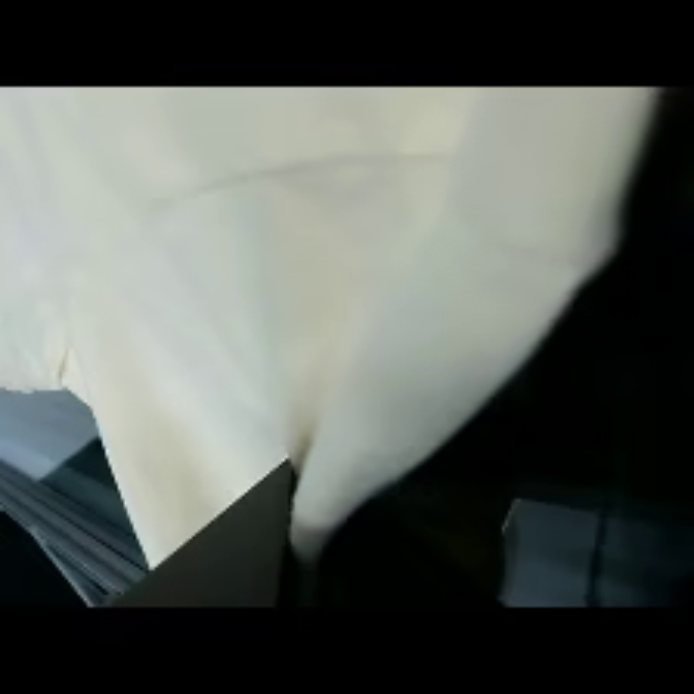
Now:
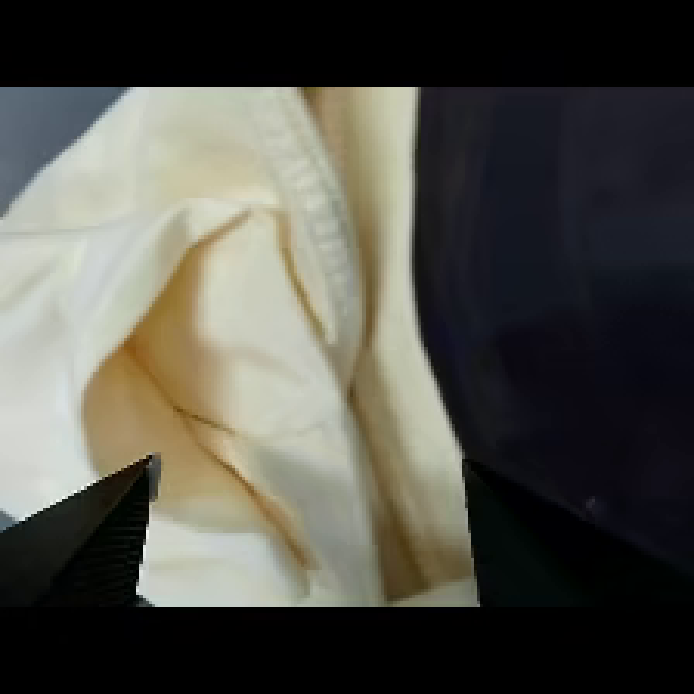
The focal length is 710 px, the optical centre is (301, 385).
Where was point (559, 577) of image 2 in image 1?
on the gripper
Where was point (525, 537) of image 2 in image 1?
on the gripper
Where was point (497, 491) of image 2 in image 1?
on the gripper
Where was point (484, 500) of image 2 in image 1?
on the gripper
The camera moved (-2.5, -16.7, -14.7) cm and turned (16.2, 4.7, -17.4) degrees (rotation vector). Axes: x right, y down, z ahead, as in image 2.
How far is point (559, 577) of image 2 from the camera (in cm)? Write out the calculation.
Same point in image 1: it moves with the camera, so can't triangulate
Depth by eye: about 10.8 cm
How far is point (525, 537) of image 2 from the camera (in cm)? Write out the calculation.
Same point in image 1: it moves with the camera, so can't triangulate
Depth by eye: about 12.2 cm
